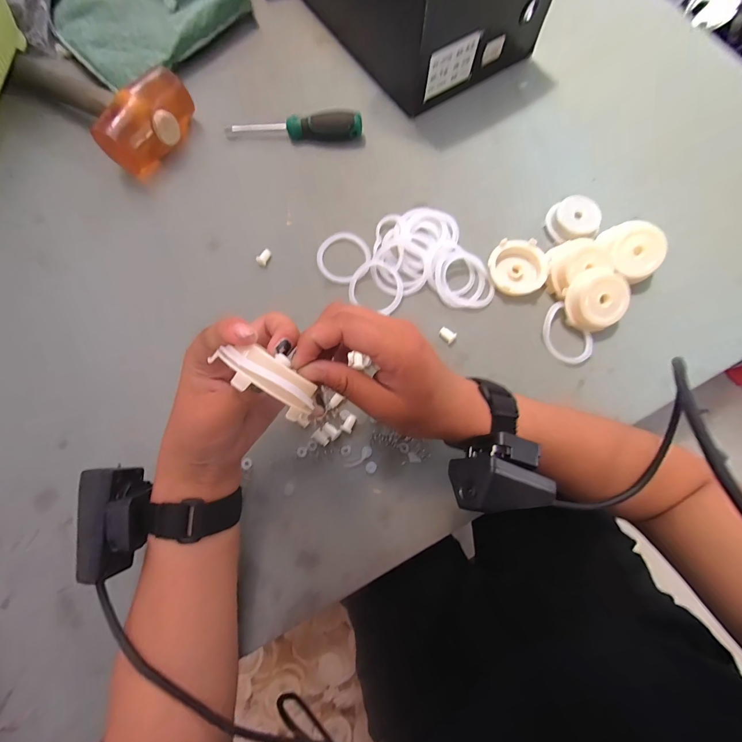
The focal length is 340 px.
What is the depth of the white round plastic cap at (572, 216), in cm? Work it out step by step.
Edges: (544, 219), (602, 219)
Physical size across the line of sight ≈ 6.2 cm
Size in pixels = 602 − 544 = 58 px
Distance = focal length × physical size / size in pixels = 340 × 6.2 / 58 = 36.3 cm
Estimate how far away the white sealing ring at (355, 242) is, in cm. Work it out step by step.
Edges: (316, 257), (371, 257)
Physical size across the line of sight ≈ 5.8 cm
Size in pixels = 371 − 316 = 55 px
Distance = focal length × physical size / size in pixels = 340 × 5.8 / 55 = 35.9 cm
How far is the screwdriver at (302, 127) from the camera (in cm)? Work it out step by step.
Edges: (226, 129), (362, 129)
Physical size across the line of sight ≈ 15.8 cm
Size in pixels = 362 − 226 = 136 px
Distance = focal length × physical size / size in pixels = 340 × 15.8 / 136 = 39.5 cm
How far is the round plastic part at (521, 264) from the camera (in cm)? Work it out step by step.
Edges: (487, 267), (547, 267)
Physical size across the line of sight ≈ 6.3 cm
Size in pixels = 547 − 487 = 60 px
Distance = focal length × physical size / size in pixels = 340 × 6.3 / 60 = 35.7 cm
